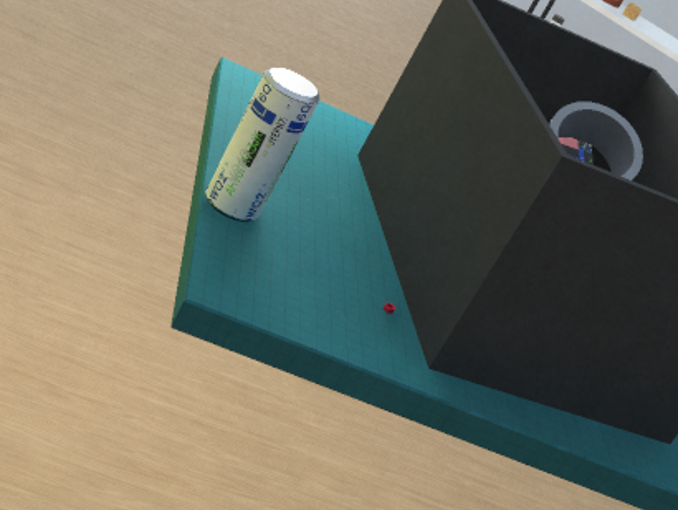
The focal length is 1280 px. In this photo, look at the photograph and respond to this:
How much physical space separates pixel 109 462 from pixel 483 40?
3.926 ft

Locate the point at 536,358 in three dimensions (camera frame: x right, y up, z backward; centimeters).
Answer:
(17.0, -8.9, -109.5)

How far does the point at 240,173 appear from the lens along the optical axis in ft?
3.661

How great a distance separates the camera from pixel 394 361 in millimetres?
1066

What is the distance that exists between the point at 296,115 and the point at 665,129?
0.445m

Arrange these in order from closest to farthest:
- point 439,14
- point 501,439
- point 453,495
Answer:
point 501,439
point 439,14
point 453,495

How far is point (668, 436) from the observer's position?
1.169m

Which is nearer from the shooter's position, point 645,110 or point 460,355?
point 460,355

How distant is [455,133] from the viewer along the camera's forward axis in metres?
1.182

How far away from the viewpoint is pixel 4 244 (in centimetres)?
250.4

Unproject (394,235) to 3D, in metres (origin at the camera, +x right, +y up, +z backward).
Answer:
(0.054, 0.018, -1.237)

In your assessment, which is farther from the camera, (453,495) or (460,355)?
(453,495)

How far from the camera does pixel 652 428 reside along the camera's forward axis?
3.807 ft

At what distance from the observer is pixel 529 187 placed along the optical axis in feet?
3.344

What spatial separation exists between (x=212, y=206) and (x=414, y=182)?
209 mm

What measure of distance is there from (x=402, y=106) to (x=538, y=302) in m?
0.339

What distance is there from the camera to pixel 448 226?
44.61 inches

